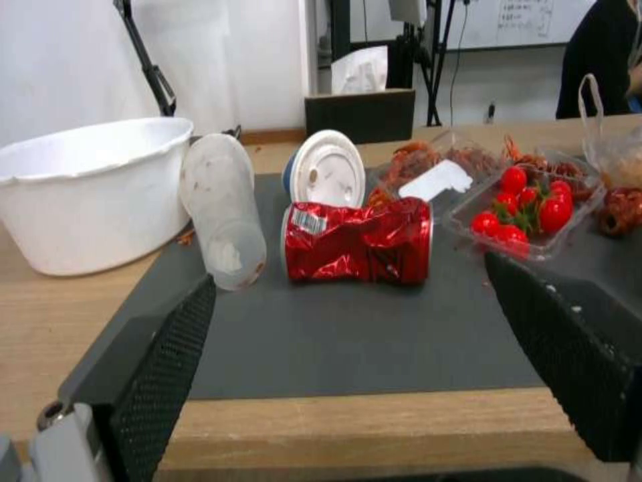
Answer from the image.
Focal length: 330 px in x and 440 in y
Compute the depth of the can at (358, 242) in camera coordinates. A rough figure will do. About 30 cm
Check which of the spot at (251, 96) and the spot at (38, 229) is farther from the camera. The spot at (251, 96)
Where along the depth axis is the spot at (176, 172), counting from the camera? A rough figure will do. About 38 cm
